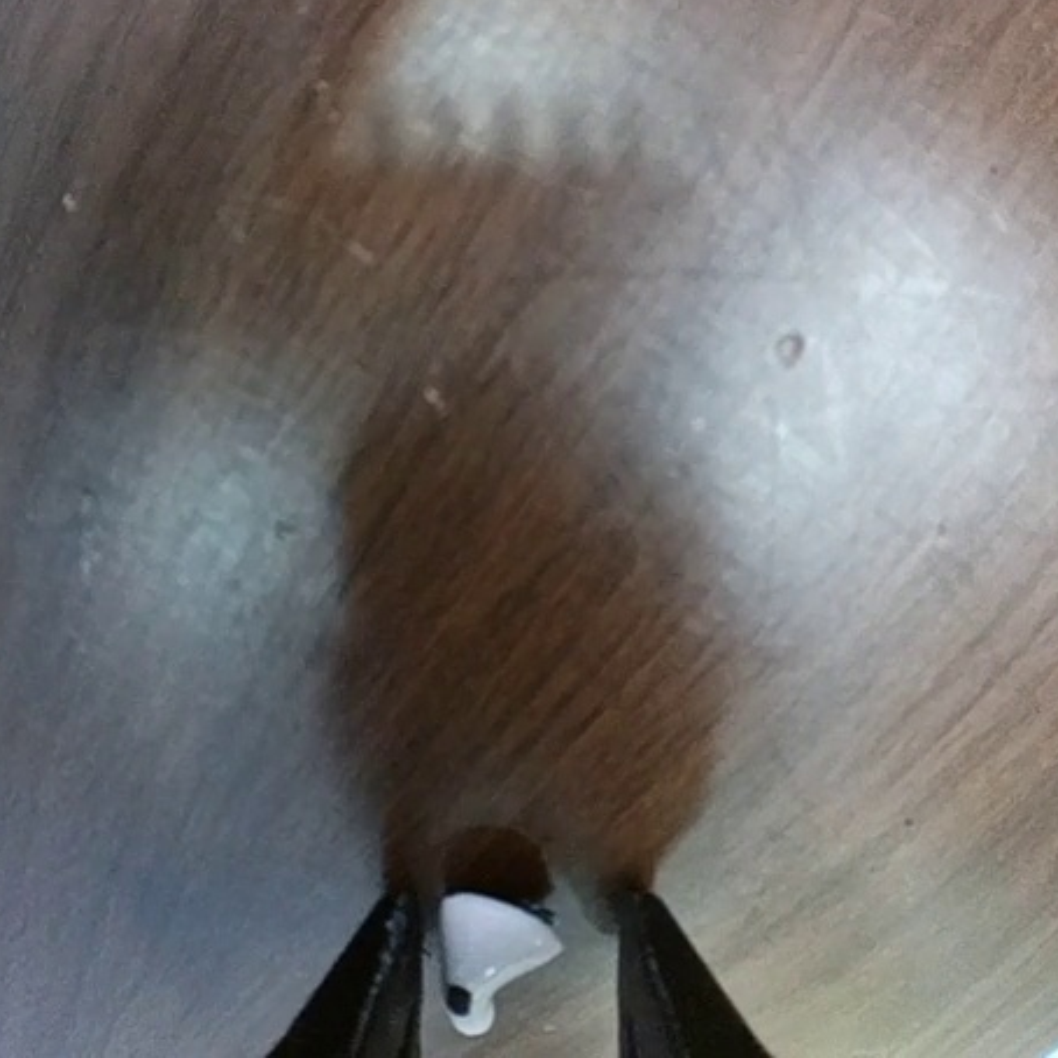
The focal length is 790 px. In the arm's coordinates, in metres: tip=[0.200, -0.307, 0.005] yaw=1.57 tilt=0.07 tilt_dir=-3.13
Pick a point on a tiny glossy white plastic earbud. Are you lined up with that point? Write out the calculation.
Tiny glossy white plastic earbud: pixel (495, 942)
Going straight down, the gripper lands at: (520, 929)
Offset right in the picture ≈ -0.003 m
Offset up in the picture ≈ 0.004 m
Picture right, in the arm's axes = (cos(yaw), sin(yaw)) = (cos(1.57), sin(1.57)) = (0.001, 1.000)
Picture up, in the arm's axes = (-sin(yaw), cos(yaw)) = (-1.000, 0.001)
Move = offset right × picture right + offset up × picture up = -0.003 × (0.001, 1.000) + 0.004 × (-1.000, 0.001) = (-0.004, -0.003) m
Goal = tip + move = (0.200, -0.307) + (-0.004, -0.003) = (0.196, -0.310) m
Length of the move = √((-0.004)² + (-0.003)²) = 0.005 m
Lined up (within 0.02 m)? 0.005 < 0.02, so yes
